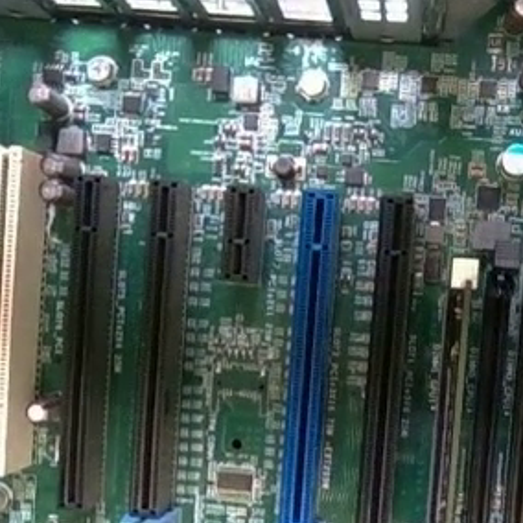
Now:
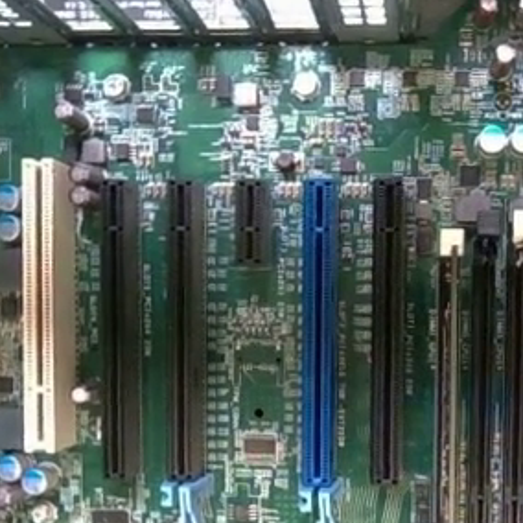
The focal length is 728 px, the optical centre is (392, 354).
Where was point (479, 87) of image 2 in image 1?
[506, 100]
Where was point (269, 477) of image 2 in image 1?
[243, 516]
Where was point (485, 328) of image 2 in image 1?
[494, 369]
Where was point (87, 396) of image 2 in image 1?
[45, 414]
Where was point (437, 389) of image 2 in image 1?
[436, 432]
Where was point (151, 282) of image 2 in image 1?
[126, 291]
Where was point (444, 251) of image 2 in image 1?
[456, 282]
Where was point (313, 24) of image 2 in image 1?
[326, 16]
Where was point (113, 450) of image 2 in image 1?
[70, 476]
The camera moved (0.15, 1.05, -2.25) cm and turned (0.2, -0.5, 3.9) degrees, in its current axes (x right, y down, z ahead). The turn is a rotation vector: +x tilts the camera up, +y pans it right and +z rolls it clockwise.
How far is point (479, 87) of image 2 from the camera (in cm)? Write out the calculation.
In image 1: (506, 100)
Lens distortion: small
Corrected for the turn = (506, 100) rotated by (-0.2, 0.5, -3.9) degrees = (495, 95)
Disparity in x = 495 - 479 = 16 px
Pixels from centre = 495 - 392 = 103 px
Depth = (focal length · move right - pixels from centre · move ahead) / disparity = (728 · 0.15 - 103 · (-2.25)) / 16 = (109.2 - (-231.75)) / 16 = 340.95 / 16 = 21.3 cm
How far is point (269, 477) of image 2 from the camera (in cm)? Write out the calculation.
In image 1: (243, 516)
Lens distortion: small
Corrected for the turn = (243, 516) rotated by (-0.2, 0.5, -3.9) degrees = (261, 528)
Disparity in y = 528 - 477 = 51 px
Pixels from centre = 528 - 354 = 174 px
Depth = (focal length · move down - pixels from centre · move ahead) / disparity = (728 · 1.05 - 174 · (-2.25)) / 51 = (764.4 - (-391.5)) / 51 = 1155.9 / 51 = 22.7 cm
